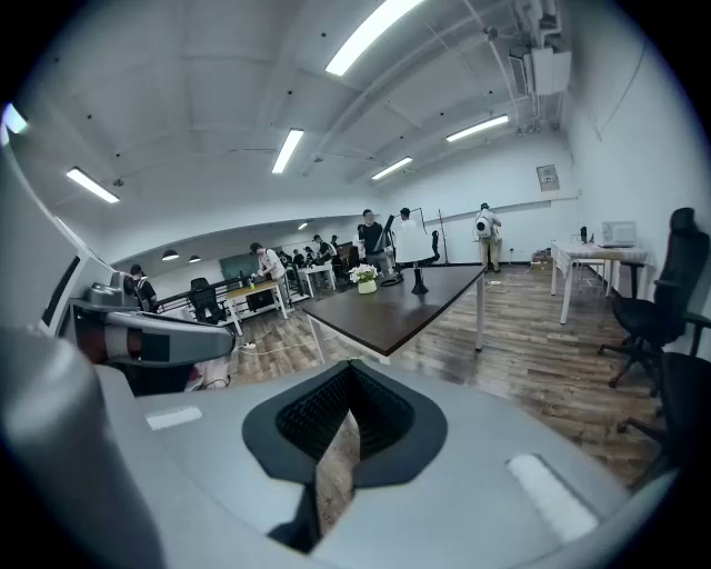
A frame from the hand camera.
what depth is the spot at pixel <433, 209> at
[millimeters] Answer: From the lens, the spot at pixel <433, 209> is about 4185 mm away.
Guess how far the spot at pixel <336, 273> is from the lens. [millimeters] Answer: The spot at pixel <336, 273> appears at a camera distance of 4665 mm.
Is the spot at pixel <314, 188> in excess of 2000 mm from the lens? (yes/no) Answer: yes
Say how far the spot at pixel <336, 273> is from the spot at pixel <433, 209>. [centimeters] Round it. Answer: The estimated distance from the spot at pixel <433, 209> to the spot at pixel <336, 273> is 326 cm.
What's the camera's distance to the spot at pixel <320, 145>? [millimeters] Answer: The range from the camera to the spot at pixel <320, 145> is 2830 mm.
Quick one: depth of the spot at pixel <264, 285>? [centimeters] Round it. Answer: The estimated depth of the spot at pixel <264, 285> from the camera is 300 cm.
